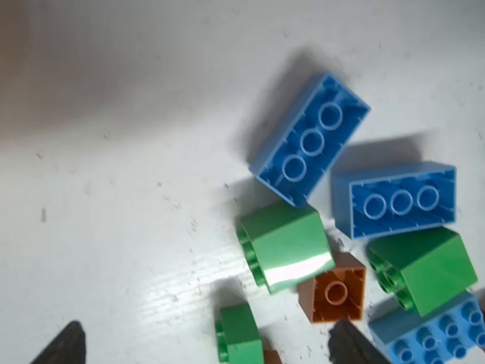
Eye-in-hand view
Query: Told to pick the object farther left in the photo, which should the robot choose: the light blue brick located at column 303, row 148 or the green brick located at column 422, row 265?
Result: The light blue brick.
Query: After a quarter turn clockwise of the image, which of the light blue brick located at column 303, row 148 or the green lego located at column 281, row 236 lies closer to the left edge?
Result: The green lego.
Query: If this photo were flipped horizontally, which side would the green brick located at column 422, row 265 be on, right or left?
Result: Left.
Query: If rows were numbered upward starting from the bottom edge, which of the light blue brick located at column 303, row 148 or the green lego located at column 281, row 236 would be in a higher-numbered row?
Result: The light blue brick.
